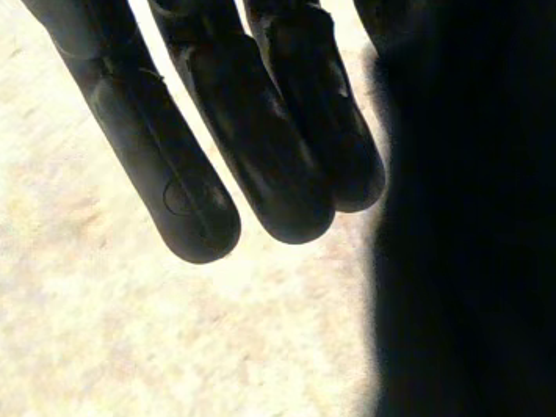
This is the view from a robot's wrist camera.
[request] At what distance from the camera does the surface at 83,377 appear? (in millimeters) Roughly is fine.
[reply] The depth is 626 mm.
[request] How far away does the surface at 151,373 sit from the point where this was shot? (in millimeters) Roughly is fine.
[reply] About 632 mm.
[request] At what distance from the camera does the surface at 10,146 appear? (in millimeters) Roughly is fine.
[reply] Its depth is about 644 mm.
